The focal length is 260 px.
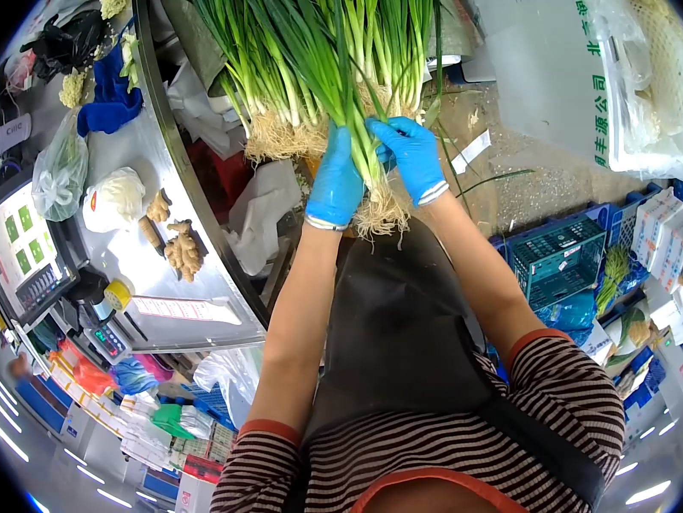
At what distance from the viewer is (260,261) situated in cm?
77.3

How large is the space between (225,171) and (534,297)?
1.853 metres

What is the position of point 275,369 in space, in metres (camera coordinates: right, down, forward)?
(-0.091, 0.151, 0.324)

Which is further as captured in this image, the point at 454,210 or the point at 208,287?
the point at 208,287

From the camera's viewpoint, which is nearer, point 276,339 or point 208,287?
point 276,339

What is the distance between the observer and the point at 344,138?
1.020ft

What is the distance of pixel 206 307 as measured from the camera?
0.613 metres

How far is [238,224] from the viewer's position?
2.475ft

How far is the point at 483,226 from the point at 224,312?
139.3 cm

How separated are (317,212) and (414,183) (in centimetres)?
13.8

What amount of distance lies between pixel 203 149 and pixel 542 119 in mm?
1672

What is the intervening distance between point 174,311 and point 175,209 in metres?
0.328

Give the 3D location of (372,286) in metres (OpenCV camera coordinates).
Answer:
(0.070, 0.068, 0.602)

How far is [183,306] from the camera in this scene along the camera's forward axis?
2.033 ft

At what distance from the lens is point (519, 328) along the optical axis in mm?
284

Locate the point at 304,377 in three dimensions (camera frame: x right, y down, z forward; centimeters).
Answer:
(-5.1, 16.4, 32.8)

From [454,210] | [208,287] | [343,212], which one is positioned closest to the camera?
[454,210]

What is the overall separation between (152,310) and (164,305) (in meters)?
0.079

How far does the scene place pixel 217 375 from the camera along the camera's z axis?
795 mm

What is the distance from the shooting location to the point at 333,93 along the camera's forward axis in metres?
0.329

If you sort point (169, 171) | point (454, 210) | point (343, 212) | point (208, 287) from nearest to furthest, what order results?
point (454, 210) < point (343, 212) < point (169, 171) < point (208, 287)

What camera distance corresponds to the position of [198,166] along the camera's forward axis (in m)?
0.917
